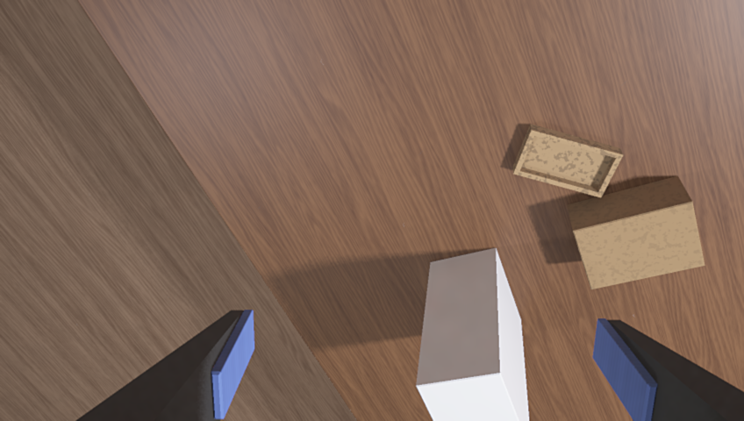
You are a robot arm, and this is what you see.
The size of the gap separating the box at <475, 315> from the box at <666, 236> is 7.0 centimetres.
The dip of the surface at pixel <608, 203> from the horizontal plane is 90°.
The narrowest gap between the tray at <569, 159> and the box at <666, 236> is 0.5 centimetres.
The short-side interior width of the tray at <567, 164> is 3.3 centimetres.
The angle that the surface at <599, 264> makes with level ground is 0°.
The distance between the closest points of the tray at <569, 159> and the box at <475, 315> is 8.2 centimetres.
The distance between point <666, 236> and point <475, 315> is 15.9 centimetres.
